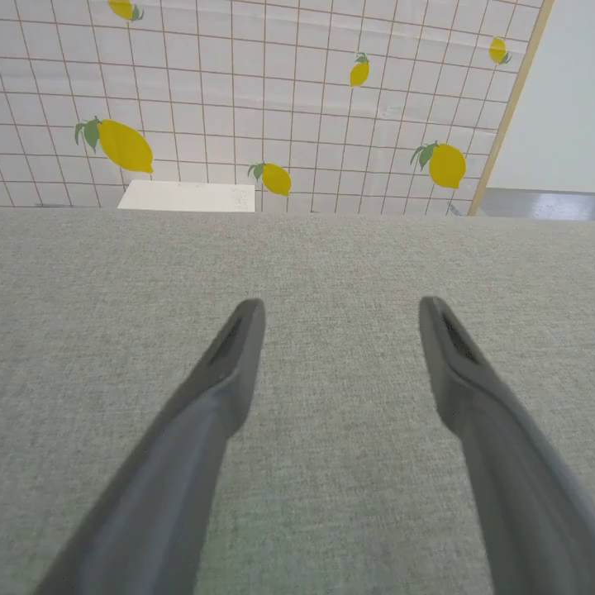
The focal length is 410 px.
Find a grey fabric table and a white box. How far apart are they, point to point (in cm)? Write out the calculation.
Grey fabric table: pixel (327, 264), depth ~ 22.1 cm
White box: pixel (187, 197), depth ~ 70.4 cm
Offset in the image plane ~ 27.6 cm
Depth offset = 70.4 - 22.1 = 48.3 cm
Straight-line distance = sqrt(offset in the image plane**2 + depth offset**2) = sqrt(27.6**2 + 48.3**2) = 55.6 cm
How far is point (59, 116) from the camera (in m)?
0.637
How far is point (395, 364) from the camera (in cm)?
16.5
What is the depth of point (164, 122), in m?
0.667
